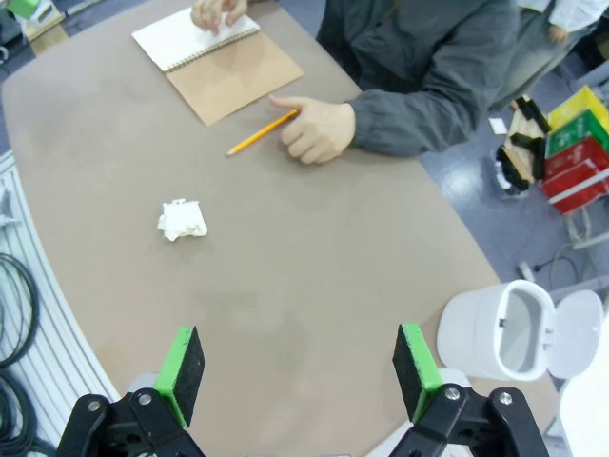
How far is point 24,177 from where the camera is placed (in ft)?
1.386

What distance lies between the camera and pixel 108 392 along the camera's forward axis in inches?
19.31

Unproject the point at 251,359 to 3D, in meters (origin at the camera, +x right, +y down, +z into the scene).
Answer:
(-0.069, 0.163, 0.434)

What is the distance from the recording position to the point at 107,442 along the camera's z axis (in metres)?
0.077

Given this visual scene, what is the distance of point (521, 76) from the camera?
60.59 inches

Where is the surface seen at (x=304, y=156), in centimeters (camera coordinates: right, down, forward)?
(0.1, -11.5, 49.4)

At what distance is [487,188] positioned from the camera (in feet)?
5.783

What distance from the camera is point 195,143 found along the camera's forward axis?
0.499 metres

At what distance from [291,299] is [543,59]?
1.863 meters

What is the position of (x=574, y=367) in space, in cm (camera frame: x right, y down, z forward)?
(33.5, 16.3, 31.2)

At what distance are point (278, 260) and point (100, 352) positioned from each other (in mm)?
282

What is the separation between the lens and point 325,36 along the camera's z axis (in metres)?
0.690

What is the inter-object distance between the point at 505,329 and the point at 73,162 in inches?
29.21

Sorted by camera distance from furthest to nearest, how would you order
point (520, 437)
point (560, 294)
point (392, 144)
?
point (560, 294) > point (392, 144) > point (520, 437)

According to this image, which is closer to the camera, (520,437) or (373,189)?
(520,437)

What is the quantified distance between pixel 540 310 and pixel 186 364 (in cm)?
49.4

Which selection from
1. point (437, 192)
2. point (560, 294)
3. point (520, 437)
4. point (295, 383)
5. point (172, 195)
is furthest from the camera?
point (560, 294)

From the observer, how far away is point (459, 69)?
49.6 cm

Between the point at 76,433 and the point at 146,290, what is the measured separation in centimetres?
39.0

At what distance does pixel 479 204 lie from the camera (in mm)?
1717

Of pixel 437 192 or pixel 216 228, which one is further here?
pixel 437 192

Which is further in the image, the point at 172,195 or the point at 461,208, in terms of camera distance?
the point at 461,208

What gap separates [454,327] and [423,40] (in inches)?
18.76
